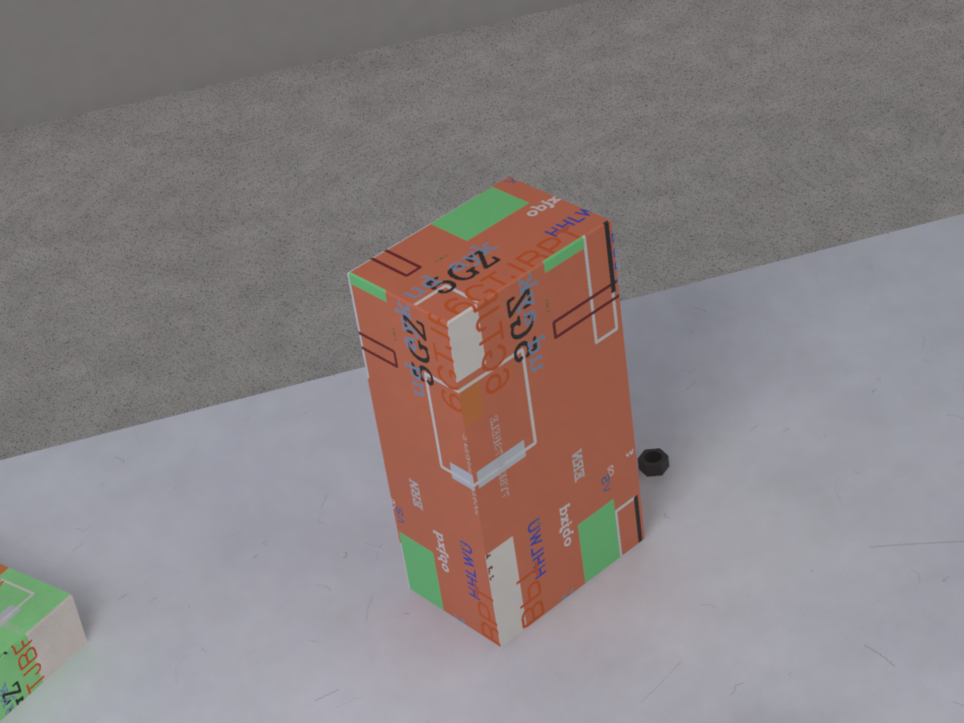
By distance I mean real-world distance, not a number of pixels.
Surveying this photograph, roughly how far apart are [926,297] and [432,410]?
34.5 centimetres

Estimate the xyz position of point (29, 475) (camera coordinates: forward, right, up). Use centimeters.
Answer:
(104.0, -22.9, -5.8)

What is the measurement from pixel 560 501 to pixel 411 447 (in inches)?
2.78

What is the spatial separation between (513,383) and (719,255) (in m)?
1.870

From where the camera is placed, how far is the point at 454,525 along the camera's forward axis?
2.855ft

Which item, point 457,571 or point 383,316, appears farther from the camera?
point 457,571

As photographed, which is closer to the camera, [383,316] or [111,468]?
[383,316]

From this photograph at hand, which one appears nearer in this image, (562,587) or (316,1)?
(562,587)

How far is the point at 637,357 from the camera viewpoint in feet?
3.463

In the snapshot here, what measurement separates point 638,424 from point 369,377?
0.639ft

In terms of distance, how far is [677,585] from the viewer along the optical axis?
91.2 centimetres

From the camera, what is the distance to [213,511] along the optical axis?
99.7cm

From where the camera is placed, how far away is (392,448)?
2.881ft

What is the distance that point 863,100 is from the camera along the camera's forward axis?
9.697ft

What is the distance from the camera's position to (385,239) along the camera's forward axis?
2.810 m

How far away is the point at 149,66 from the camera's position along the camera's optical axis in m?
3.214

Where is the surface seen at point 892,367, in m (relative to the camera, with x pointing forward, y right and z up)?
(1.022, 0.205, -0.003)
